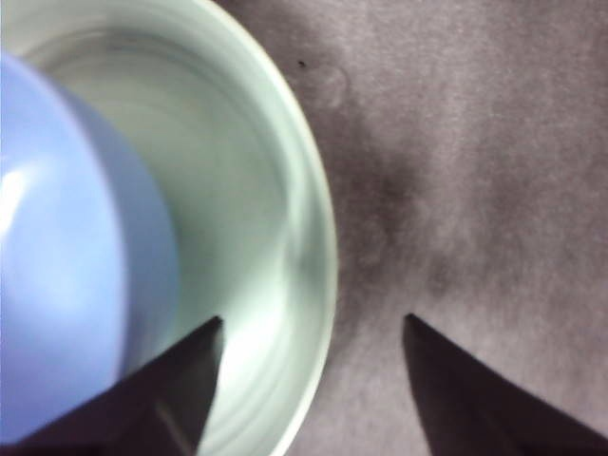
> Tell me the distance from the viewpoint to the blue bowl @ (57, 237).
That's 17.0 centimeters.
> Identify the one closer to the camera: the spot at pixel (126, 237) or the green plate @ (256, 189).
It's the spot at pixel (126, 237).
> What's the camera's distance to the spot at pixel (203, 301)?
Maybe 15.9 centimeters.
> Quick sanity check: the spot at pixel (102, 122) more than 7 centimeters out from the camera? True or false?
true
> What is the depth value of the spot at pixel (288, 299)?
Roughly 14.4 centimeters from the viewpoint.
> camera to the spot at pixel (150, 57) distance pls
Roughly 16.3 centimeters.
